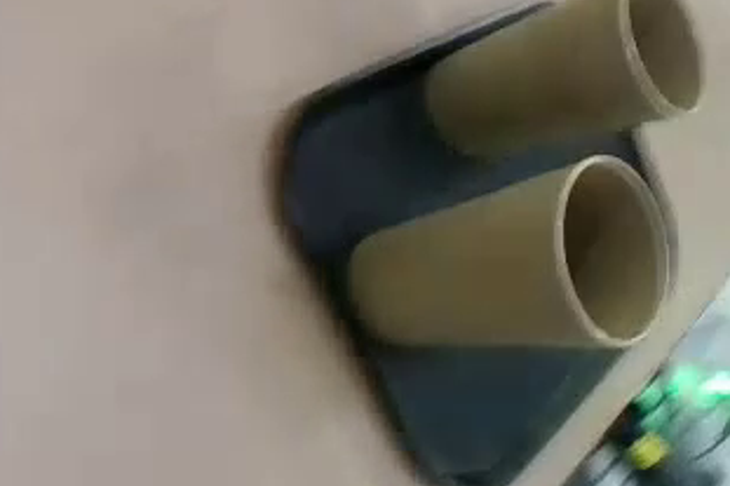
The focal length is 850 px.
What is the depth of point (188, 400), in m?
0.383
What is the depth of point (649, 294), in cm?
39.6
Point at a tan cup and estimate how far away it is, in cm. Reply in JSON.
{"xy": [550, 261], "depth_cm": 34.4}
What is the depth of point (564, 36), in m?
0.420
